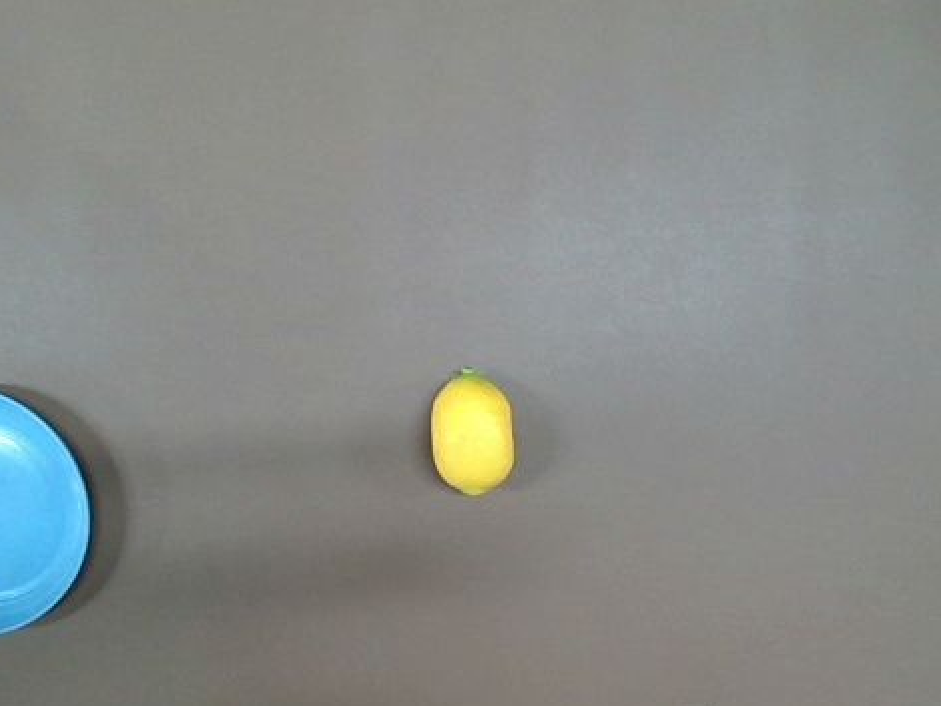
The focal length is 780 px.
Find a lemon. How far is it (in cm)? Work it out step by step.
Location: (470, 410)
Edge pixels: (472, 370), (472, 494)
Size in the image = 494 - 370 = 124 px
Real size ≈ 9.1 cm
Depth = focal length × real size / size in the image = 780 × 9.1 / 124 = 57.2 cm
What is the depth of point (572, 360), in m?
0.60
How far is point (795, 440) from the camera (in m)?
0.60
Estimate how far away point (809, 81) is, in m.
0.57
